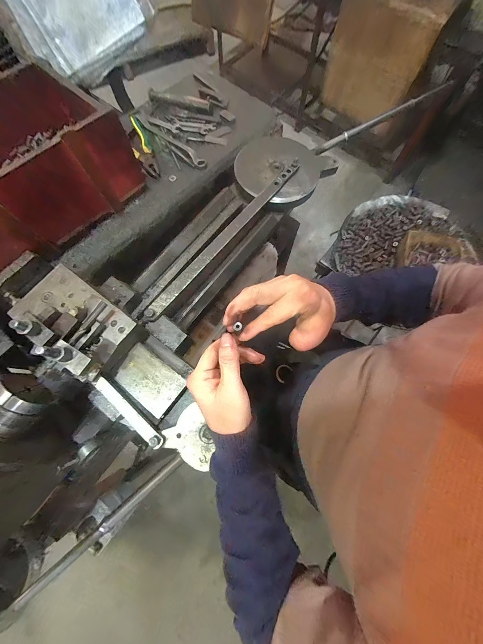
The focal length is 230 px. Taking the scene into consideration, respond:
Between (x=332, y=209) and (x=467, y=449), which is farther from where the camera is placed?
(x=332, y=209)

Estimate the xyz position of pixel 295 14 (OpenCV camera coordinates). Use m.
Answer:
(0.362, -2.056, 1.565)

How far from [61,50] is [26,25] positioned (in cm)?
5.4

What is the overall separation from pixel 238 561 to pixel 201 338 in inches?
15.35

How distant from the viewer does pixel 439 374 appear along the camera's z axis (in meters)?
0.195

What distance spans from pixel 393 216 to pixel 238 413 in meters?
0.703

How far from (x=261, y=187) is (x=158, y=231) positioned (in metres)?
0.256

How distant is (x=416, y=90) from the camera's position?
4.359 feet

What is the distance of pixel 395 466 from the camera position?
0.616 feet

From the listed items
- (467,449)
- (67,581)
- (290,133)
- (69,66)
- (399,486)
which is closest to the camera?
(467,449)

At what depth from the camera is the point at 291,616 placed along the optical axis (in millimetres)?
212

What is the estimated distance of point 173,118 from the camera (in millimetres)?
627

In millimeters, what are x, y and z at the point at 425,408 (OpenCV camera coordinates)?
(150, 71, 191)

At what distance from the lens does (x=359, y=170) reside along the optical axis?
1709 millimetres

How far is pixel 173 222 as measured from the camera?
0.564 metres

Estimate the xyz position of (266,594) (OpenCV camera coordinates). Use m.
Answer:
(0.024, 0.264, 0.226)

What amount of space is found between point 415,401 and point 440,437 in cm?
3.5

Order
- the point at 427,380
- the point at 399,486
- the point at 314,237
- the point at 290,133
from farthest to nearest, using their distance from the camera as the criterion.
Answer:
the point at 290,133
the point at 314,237
the point at 427,380
the point at 399,486

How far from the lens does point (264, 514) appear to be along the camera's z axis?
23.9cm

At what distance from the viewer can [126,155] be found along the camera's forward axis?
500 mm

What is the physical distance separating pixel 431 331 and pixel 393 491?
158 mm

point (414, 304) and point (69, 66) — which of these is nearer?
point (414, 304)

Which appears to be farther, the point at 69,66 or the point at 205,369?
the point at 69,66
